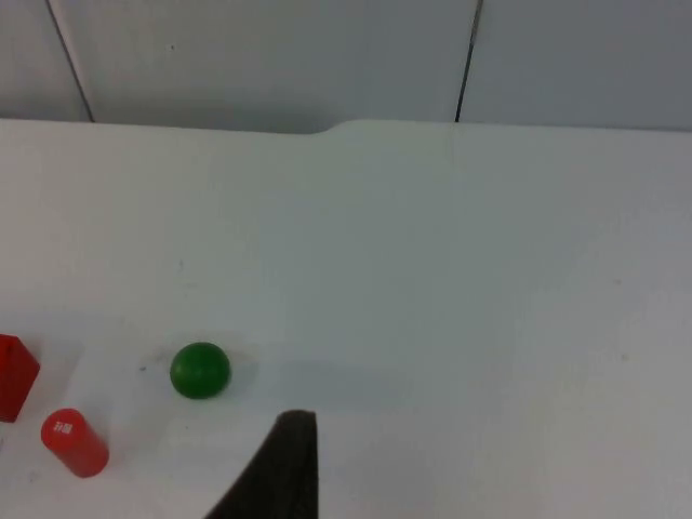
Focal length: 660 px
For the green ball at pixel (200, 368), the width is 44 mm.
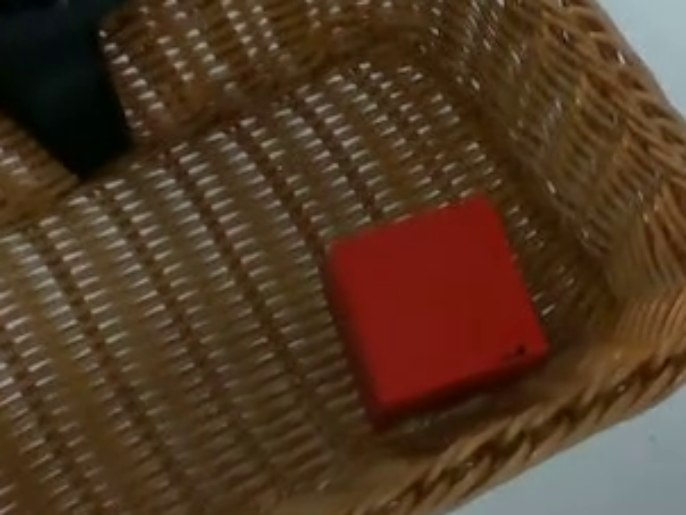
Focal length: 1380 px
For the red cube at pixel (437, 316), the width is 60 mm.
